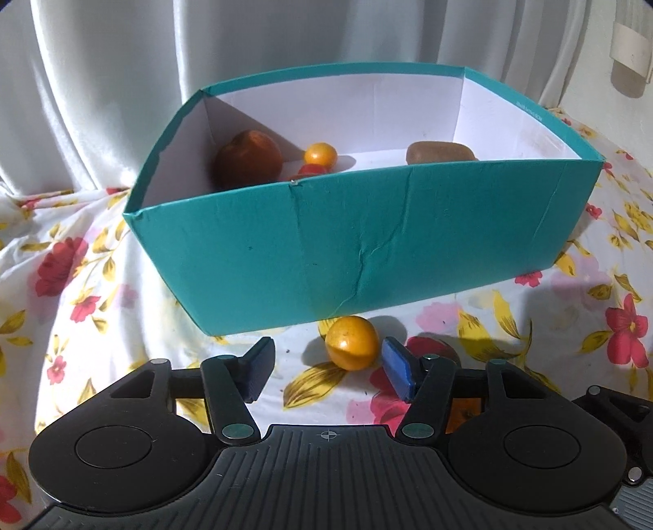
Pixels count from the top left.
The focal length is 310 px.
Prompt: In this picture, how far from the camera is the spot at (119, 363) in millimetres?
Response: 179 mm

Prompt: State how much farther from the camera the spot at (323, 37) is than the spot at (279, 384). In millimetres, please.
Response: 119 mm

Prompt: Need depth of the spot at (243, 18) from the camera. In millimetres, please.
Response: 235 mm

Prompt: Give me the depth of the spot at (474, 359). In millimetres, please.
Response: 173 mm

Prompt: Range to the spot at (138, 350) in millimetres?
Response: 187 mm

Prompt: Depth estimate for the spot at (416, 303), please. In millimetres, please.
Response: 203 mm

